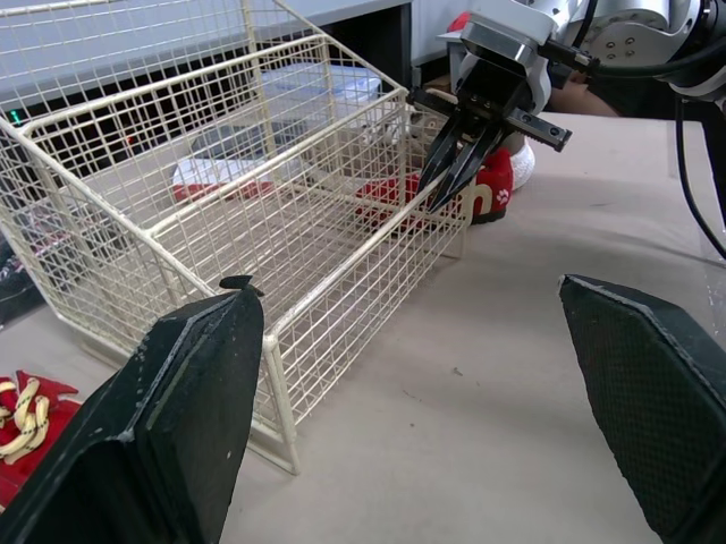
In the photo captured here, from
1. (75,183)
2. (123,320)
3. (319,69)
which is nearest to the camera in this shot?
(75,183)

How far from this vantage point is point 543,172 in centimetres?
52.9

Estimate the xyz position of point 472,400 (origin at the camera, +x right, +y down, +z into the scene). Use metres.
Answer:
(0.065, 0.081, 0.274)

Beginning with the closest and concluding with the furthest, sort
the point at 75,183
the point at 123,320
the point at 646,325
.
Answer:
1. the point at 646,325
2. the point at 75,183
3. the point at 123,320

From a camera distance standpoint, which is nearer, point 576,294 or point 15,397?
point 576,294

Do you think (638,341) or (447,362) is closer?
(638,341)

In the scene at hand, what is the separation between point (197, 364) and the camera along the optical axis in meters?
0.065

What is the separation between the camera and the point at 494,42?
25.5cm

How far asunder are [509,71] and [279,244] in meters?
0.244

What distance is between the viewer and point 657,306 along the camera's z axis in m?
0.073

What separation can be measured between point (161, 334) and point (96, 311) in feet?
0.947

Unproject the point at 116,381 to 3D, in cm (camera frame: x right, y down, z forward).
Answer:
(-3.6, 1.6, 6.3)

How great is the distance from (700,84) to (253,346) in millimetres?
382

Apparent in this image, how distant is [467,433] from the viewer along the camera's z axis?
25.5 centimetres

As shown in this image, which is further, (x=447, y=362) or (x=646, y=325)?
(x=447, y=362)

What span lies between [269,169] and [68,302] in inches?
7.64

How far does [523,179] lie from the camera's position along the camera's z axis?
501mm

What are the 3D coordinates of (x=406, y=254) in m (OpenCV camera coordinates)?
(0.033, -0.013, 0.373)

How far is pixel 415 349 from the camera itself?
313 mm

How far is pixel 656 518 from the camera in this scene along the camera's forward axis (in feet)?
0.226

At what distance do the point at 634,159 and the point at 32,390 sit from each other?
0.639 meters

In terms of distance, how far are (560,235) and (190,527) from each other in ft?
1.385

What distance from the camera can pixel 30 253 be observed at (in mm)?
277
